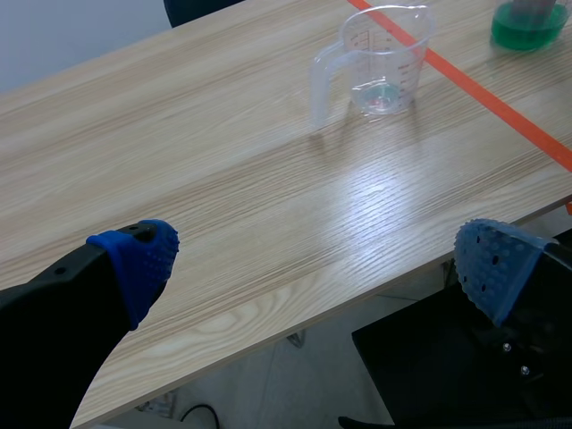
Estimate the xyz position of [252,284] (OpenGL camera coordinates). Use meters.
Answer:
(-0.032, -0.056, -0.311)

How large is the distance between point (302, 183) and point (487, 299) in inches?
11.09

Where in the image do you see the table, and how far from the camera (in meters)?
(268, 178), 0.379 meters

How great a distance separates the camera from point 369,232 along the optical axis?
319 mm

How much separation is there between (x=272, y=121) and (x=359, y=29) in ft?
0.46

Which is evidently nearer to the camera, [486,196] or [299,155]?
[486,196]

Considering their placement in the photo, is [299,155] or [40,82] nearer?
[299,155]

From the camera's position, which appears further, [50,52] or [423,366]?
[50,52]

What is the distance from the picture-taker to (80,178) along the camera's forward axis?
433mm

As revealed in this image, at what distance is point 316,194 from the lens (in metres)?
0.35

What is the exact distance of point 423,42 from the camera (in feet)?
1.08

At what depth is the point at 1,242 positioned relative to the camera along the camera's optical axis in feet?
1.29

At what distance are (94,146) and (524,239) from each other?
1.663 ft

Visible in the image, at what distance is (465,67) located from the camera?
1.390 feet

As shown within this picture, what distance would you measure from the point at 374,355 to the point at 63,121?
0.56 meters

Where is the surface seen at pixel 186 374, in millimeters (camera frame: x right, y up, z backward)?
(-81, -121, -277)

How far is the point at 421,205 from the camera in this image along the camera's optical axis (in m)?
0.33

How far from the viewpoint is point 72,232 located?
15.08 inches
